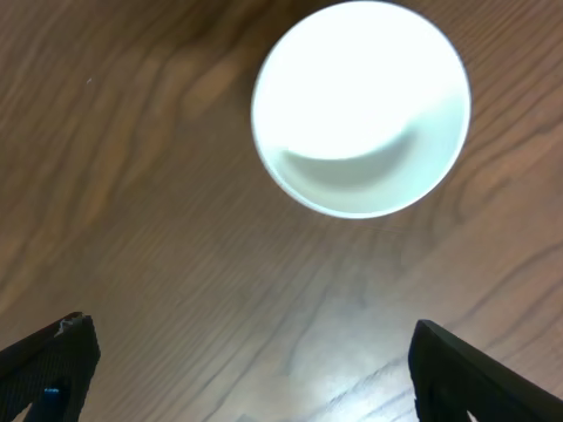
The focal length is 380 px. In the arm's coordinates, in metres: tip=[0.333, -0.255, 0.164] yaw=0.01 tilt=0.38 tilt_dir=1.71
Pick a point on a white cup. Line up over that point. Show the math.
White cup: at (361, 104)
Going straight down, the gripper lands at: (261, 246)
Error right in the picture ≈ 0.067 m
Error up in the picture ≈ 0.097 m
Picture right, in the arm's axes = (cos(yaw), sin(yaw)) = (cos(0.01), sin(0.01)) = (1.000, 0.010)
Picture up, in the arm's axes = (-sin(yaw), cos(yaw)) = (-0.010, 1.000)
Move = error right × picture right + error up × picture up = 0.067 × (1.000, 0.010) + 0.097 × (-0.010, 1.000) = (0.066, 0.098) m
Target = tip + move = (0.333, -0.255) + (0.066, 0.098) = (0.399, -0.157) m
Length of the move = √(0.066² + 0.098²) = 0.118 m
Lined up to begin with (within 0.02 m)? 0.118 ≥ 0.02, so no
